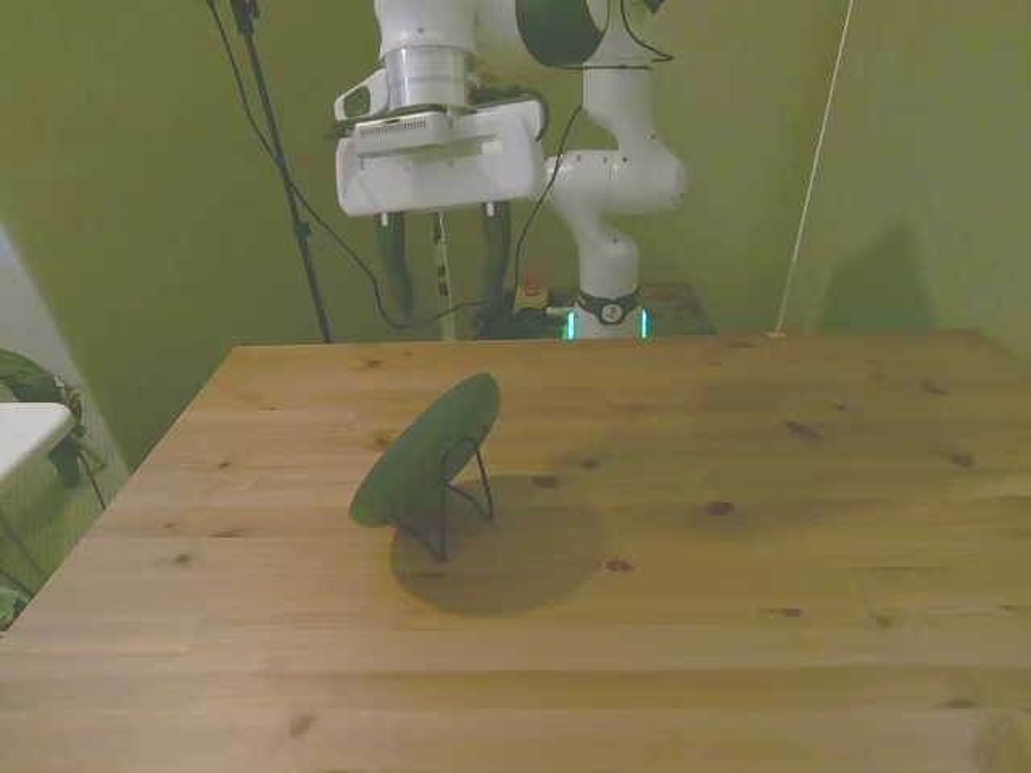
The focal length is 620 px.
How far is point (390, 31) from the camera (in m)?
0.516
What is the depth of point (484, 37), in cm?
56.9
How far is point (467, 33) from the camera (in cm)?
53.1
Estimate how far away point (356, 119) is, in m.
0.557
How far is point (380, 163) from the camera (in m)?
0.567
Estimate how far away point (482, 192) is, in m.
0.536
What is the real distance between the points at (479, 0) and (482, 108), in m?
0.117
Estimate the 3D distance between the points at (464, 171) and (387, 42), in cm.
11.9
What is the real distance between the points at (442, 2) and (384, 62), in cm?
6.6
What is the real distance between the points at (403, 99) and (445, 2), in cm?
8.3
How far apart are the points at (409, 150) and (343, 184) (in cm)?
7.5
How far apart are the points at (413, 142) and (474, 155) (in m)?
0.063
